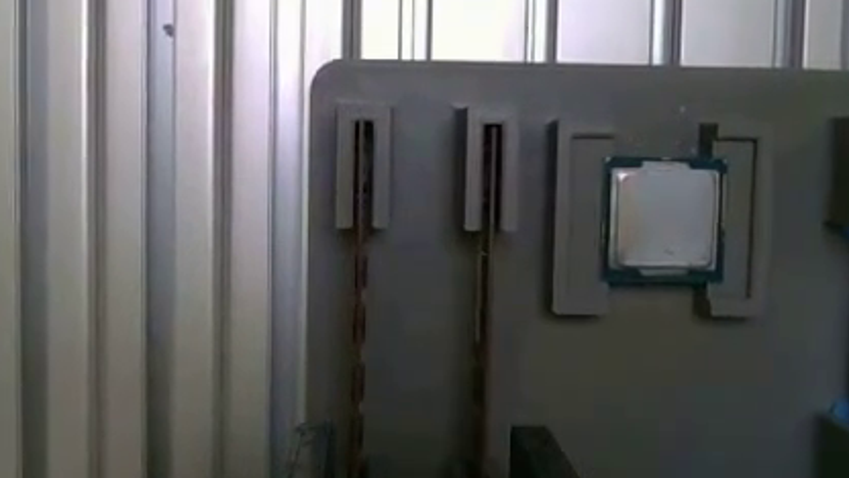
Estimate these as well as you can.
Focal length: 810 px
> Does a 0.02m opening suffice to grasp the square silver processor chip across its width? Reply YES or NO.
NO
